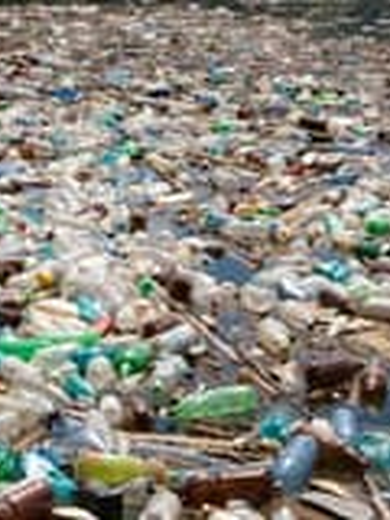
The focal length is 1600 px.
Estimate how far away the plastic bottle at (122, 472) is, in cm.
532.0
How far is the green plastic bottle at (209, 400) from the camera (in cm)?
609.4
